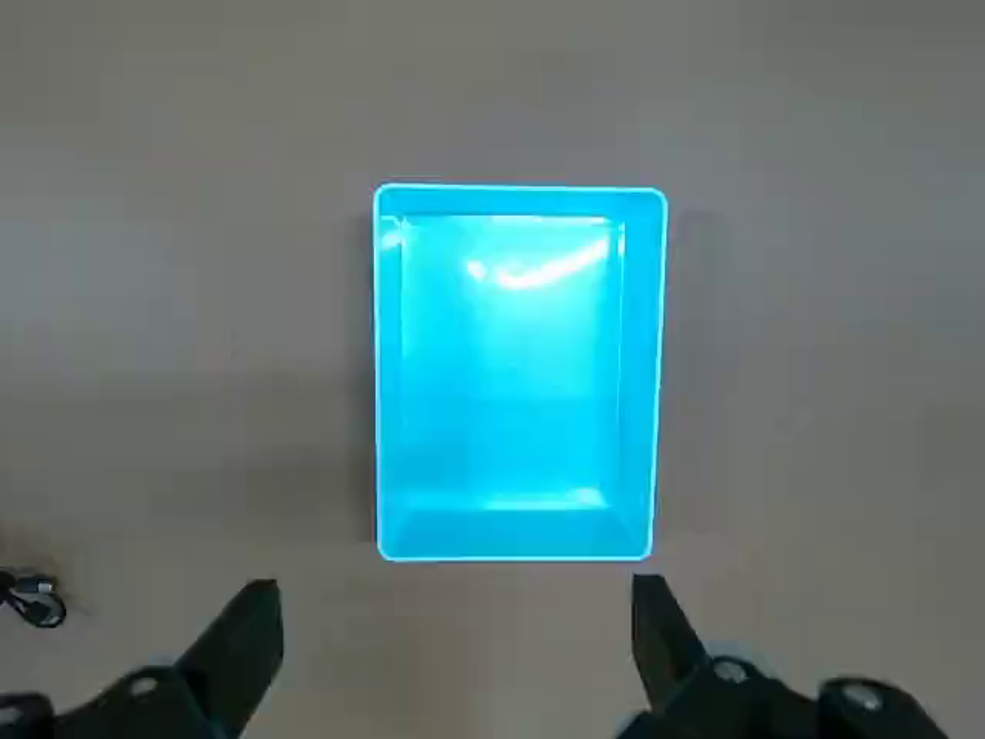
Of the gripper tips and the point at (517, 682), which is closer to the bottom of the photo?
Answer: The point at (517, 682) is nearer the bottom of the photo than the gripper tips.
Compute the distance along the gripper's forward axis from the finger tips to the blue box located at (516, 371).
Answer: 44.7 centimetres from the fingertips.
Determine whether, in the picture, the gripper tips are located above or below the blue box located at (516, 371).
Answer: The gripper tips appear below the blue box located at (516, 371) in the picture.
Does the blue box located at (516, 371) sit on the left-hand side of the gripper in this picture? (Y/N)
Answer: N.
